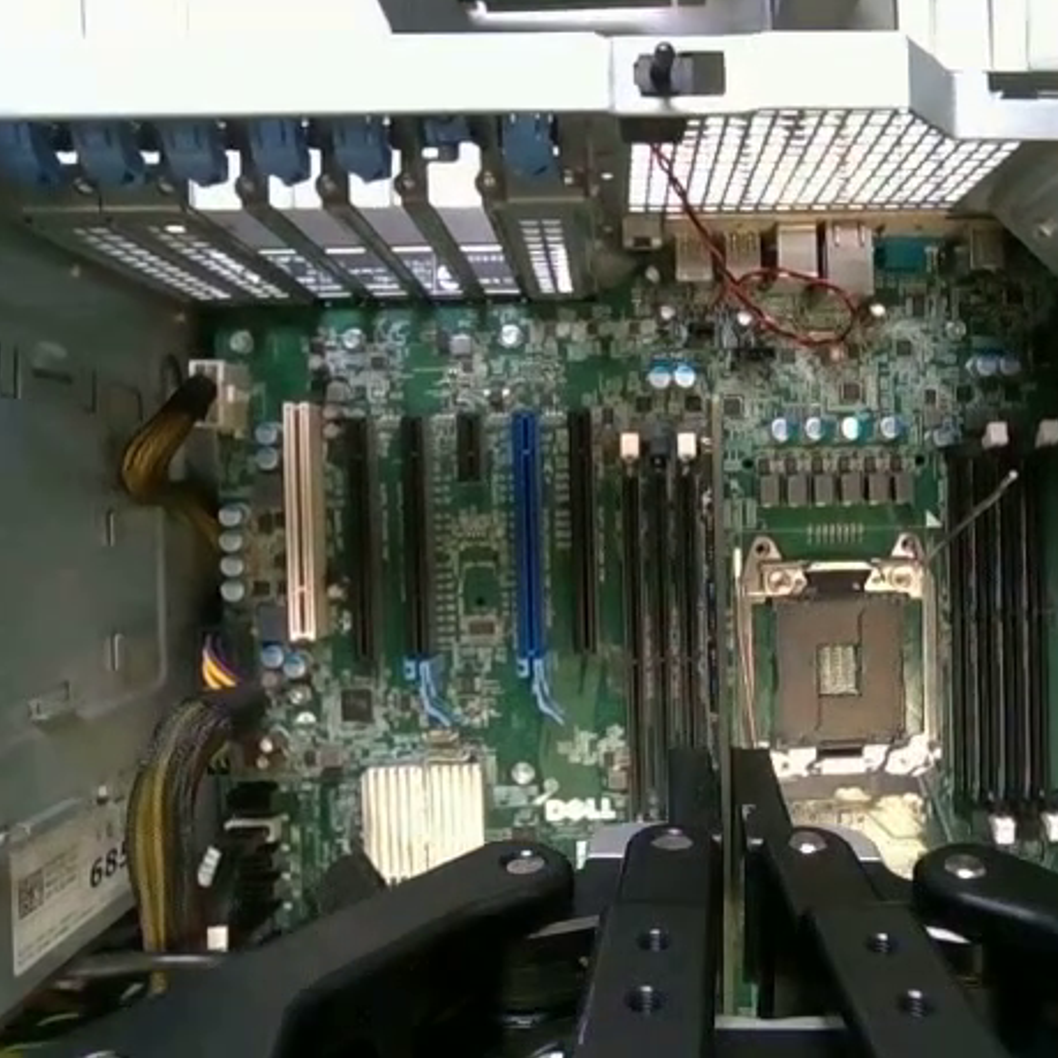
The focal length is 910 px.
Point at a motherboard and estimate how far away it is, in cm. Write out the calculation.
Position in the image: (545, 545)
Edge pixels: (223, 613), (1040, 541)
Span in the image = √((1040 − 223)² + (613 − 541)²) = 820 px
True span ≈ 31.2 cm
Distance from the camera = focal length × true span ÷ span in the image = 910 × 31.2 ÷ 820 = 34.6 cm
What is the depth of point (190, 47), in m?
0.19
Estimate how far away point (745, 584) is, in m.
0.34
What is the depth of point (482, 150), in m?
0.23
